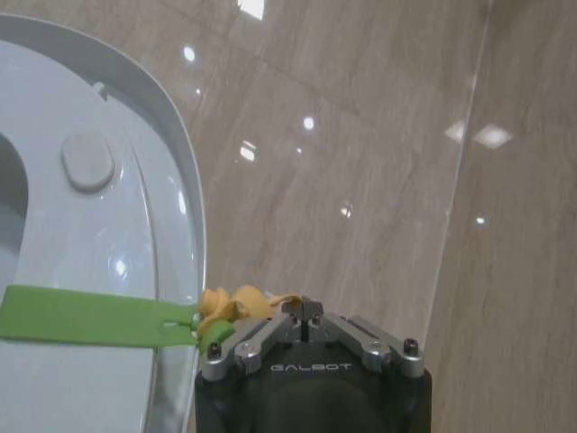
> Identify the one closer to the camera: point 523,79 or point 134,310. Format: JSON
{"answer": "point 134,310"}
